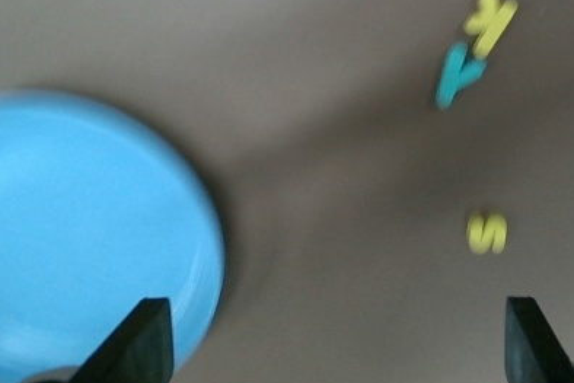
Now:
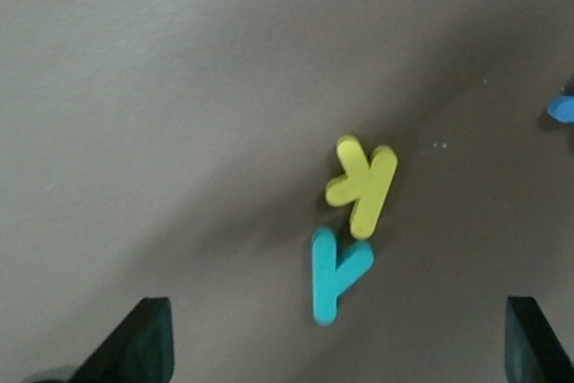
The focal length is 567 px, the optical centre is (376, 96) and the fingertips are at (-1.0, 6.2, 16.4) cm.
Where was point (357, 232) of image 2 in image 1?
[478, 52]
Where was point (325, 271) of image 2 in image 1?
[454, 71]
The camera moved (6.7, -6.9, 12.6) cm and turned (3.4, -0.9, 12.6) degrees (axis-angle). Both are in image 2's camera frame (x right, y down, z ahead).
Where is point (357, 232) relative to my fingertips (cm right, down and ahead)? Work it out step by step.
In image 1: (478, 52)
Lens distortion: small
Without the rotation = (478, 52) rotated by (-3.4, 0.9, -12.6) degrees = (478, 63)
Shift in y = 63 - 232 = -169 px
Pixels from centre = 63 - 96 = -33 px
Depth = (focal length * move down - pixels from centre * move ahead) / shift = (567 * (-6.9) - (-33) * 12.6) / (-169) = (-3912.3 - (-415.8)) / (-169) = -3496.5 / (-169) = 20.7 cm
Right of the camera = (x - centre x) * depth / focal length = (357 - 376) * 20.7 / 567 = -0.7 cm
Down from the camera = (y - centre y) * depth / focal length = (232 - 96) * 20.7 / 567 = 5.0 cm
From the fingertips = (right, down, depth) - fingertips = (-0.7, 5.0, 20.7) - (-1.0, 6.2, 16.4) = (0.3, -1.2, 4.3) cm
If I closed now, would that point be between the fingertips? no
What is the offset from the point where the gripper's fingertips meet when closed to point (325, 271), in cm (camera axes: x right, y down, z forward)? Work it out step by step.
In image 1: (454, 71)
Lens distortion: small
Without the rotation = (454, 71) rotated by (-3.4, 0.9, -12.6) degrees = (459, 87)
Shift in y = 87 - 271 = -184 px
Pixels from centre = 87 - 96 = -9 px
Depth = (focal length * move down - pixels from centre * move ahead) / shift = (567 * (-6.9) - (-9) * 12.6) / (-184) = (-3912.3 - (-113.4)) / (-184) = -3798.9 / (-184) = 20.6 cm
Right of the camera = (x - centre x) * depth / focal length = (325 - 376) * 20.6 / 567 = -1.9 cm
Down from the camera = (y - centre y) * depth / focal length = (271 - 96) * 20.6 / 567 = 6.4 cm
From the fingertips = (right, down, depth) - fingertips = (-1.9, 6.4, 20.6) - (-1.0, 6.2, 16.4) = (-0.9, 0.2, 4.2) cm
If I closed now, would that point be between the fingertips? no
